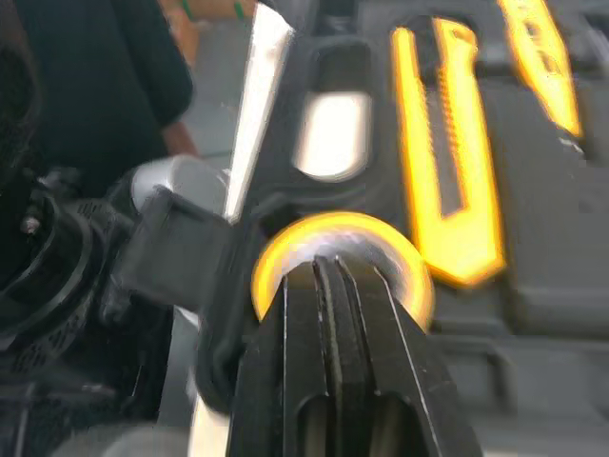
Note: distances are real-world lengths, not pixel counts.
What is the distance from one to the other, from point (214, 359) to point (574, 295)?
0.099m

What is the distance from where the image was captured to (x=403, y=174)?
0.135m

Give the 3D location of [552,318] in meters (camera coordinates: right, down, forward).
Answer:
(0.067, 0.023, 0.100)

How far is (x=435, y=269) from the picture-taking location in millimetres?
113

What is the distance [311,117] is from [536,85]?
93mm

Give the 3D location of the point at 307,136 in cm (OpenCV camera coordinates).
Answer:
(0.1, -4.2, 16.5)

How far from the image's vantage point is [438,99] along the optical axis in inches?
6.13

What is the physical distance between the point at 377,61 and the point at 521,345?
135 millimetres

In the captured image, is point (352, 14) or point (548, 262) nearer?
point (548, 262)

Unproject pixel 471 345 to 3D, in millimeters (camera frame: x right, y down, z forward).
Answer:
(46, 32, 104)

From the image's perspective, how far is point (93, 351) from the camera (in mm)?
208

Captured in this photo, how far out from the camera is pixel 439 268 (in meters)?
0.113

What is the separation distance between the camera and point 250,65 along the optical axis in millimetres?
207

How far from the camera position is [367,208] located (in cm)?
12.7

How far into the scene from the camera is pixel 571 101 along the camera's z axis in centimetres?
14.2

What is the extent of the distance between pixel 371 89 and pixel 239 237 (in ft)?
0.316

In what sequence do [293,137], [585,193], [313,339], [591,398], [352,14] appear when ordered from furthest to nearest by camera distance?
[352,14], [293,137], [585,193], [591,398], [313,339]

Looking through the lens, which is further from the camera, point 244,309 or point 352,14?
point 352,14

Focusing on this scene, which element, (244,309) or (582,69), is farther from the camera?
(582,69)

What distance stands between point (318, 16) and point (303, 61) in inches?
2.17

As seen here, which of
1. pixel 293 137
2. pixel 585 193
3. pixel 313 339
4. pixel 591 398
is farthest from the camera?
pixel 293 137

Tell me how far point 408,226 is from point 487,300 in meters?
0.033

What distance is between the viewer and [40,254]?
0.180 m
